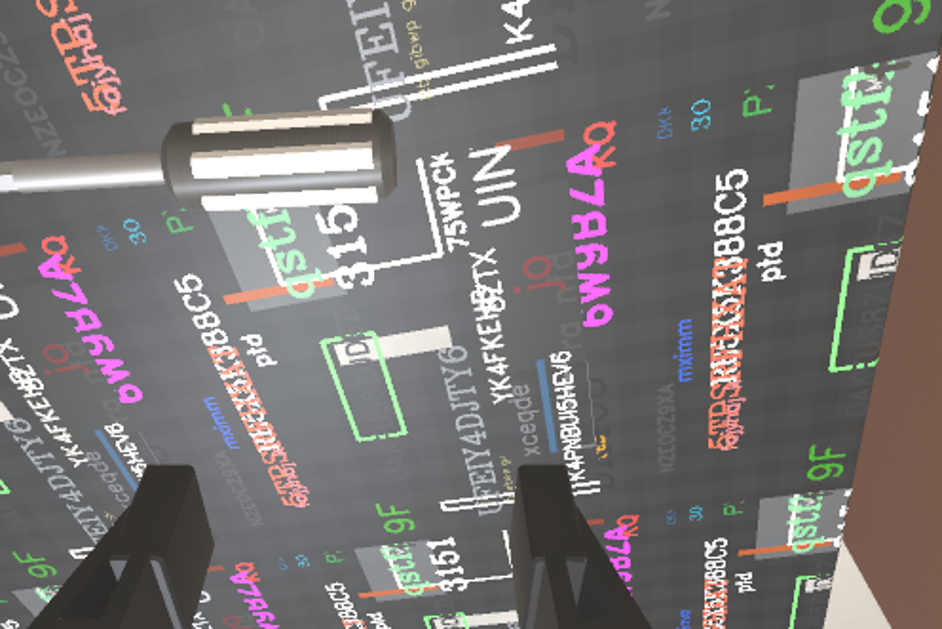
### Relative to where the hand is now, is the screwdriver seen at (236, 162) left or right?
left

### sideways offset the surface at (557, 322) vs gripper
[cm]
right 6.0 cm

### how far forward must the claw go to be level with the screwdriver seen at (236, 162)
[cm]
10.6 cm

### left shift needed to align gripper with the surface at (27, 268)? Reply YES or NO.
YES

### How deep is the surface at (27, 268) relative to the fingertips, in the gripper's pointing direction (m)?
0.134 m

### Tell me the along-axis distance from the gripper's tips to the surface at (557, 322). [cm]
13.1 cm

